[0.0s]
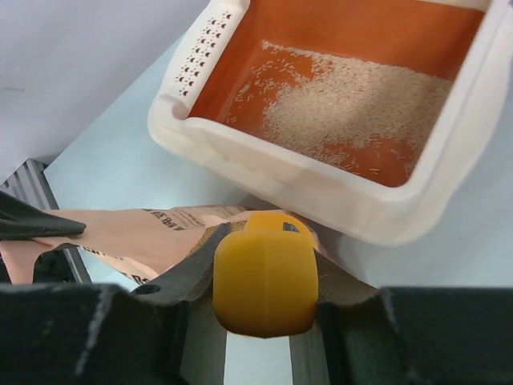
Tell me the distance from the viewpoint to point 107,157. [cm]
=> 59.1
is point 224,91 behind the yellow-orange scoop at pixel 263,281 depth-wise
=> Yes.
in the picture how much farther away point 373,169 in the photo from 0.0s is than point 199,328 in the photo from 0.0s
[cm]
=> 34.9
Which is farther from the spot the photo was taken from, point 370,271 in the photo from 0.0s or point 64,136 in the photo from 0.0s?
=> point 64,136 in the photo from 0.0s
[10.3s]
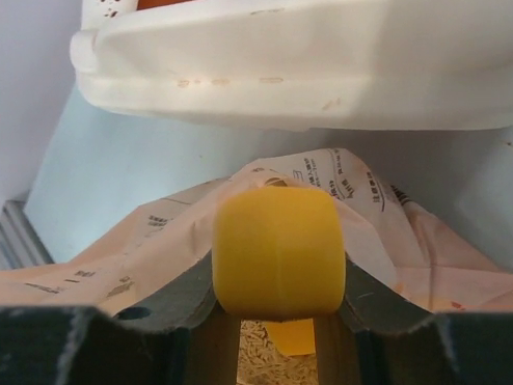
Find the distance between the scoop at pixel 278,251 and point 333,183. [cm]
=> 13.9
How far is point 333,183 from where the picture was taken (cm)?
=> 20.9
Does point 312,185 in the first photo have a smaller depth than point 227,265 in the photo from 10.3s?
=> No.
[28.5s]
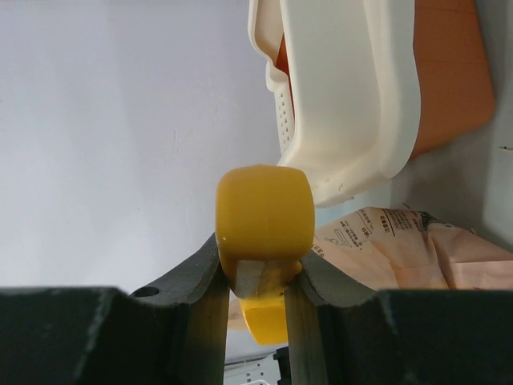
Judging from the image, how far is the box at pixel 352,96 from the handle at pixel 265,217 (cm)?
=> 17.4
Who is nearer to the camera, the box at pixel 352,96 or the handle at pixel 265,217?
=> handle
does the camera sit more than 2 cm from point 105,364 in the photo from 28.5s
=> Yes.
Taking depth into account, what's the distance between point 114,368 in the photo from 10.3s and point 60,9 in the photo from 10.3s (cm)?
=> 64.1
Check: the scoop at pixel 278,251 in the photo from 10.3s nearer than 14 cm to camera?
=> Yes.
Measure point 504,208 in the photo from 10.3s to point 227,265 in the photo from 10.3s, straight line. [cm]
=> 23.1
